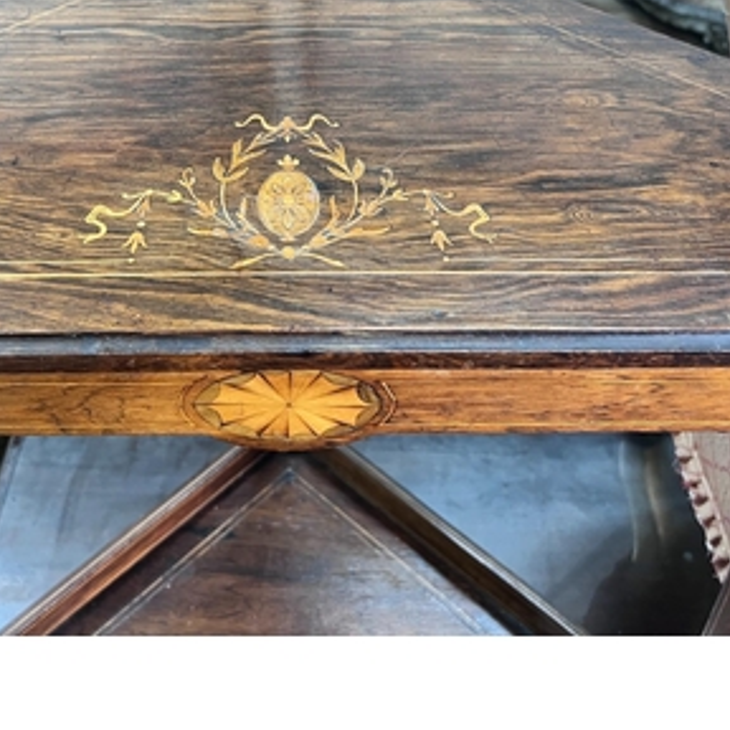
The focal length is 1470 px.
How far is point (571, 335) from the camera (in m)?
0.799
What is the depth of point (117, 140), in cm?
90.4
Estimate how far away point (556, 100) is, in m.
0.939
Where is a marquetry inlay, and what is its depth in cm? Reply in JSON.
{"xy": [292, 201], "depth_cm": 86.7}
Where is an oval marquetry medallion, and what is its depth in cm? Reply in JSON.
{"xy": [287, 406], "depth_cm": 84.7}
